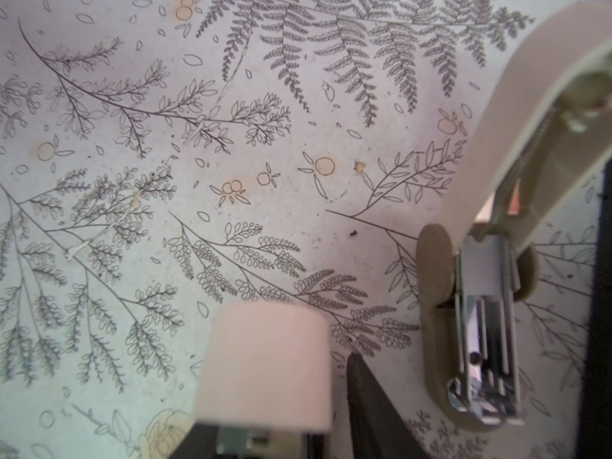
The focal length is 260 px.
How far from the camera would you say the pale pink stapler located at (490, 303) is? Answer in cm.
8.4
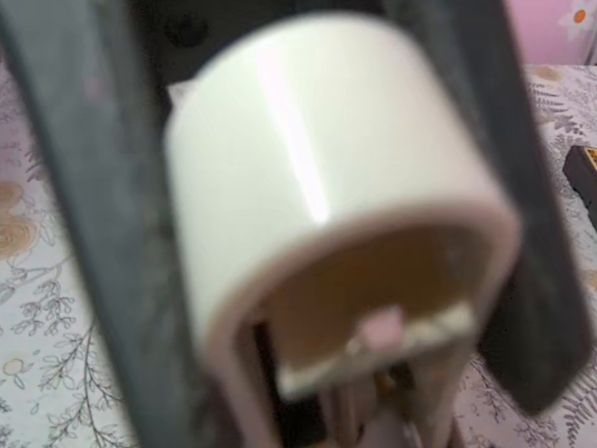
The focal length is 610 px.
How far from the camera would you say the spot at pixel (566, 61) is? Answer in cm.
81.5
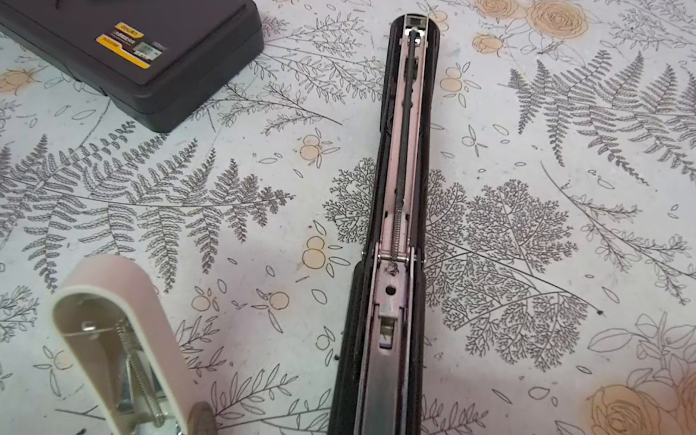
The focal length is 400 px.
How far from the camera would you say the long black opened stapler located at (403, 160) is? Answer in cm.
17.9
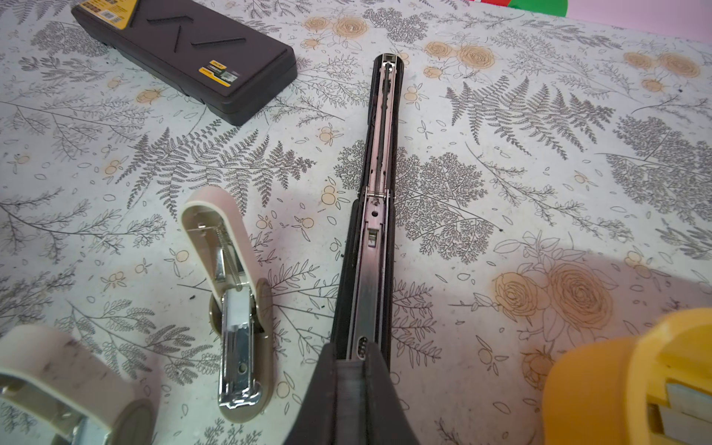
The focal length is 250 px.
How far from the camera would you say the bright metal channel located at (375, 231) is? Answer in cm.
15.1
